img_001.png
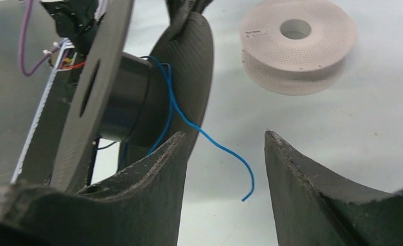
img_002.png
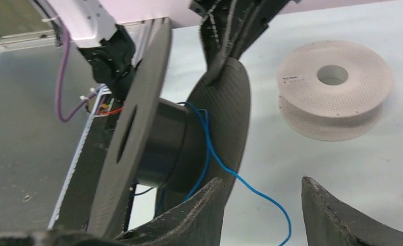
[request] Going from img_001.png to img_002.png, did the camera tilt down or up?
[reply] up
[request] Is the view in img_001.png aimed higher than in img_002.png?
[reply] no
